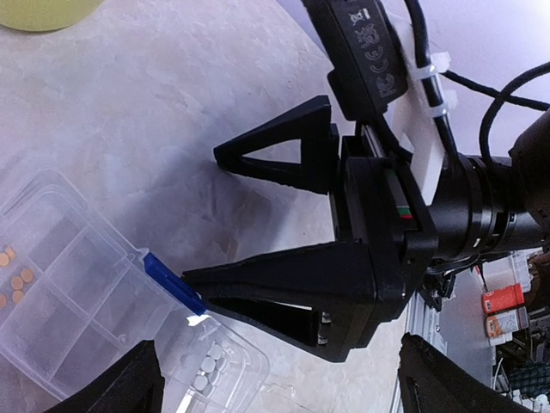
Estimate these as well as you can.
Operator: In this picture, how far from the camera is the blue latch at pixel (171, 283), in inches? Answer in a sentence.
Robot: The estimated depth of the blue latch at pixel (171, 283) from the camera is 4.3 inches.
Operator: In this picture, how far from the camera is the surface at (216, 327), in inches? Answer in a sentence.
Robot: The estimated depth of the surface at (216, 327) from the camera is 6.0 inches.
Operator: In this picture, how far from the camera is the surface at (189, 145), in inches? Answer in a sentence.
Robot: The estimated depth of the surface at (189, 145) from the camera is 7.3 inches.
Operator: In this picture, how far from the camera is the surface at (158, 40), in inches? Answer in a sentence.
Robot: The estimated depth of the surface at (158, 40) from the camera is 7.8 inches.
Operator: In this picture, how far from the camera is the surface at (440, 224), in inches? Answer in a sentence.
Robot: The estimated depth of the surface at (440, 224) from the camera is 4.8 inches.
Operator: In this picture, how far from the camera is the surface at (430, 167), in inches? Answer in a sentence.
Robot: The estimated depth of the surface at (430, 167) from the camera is 4.1 inches.
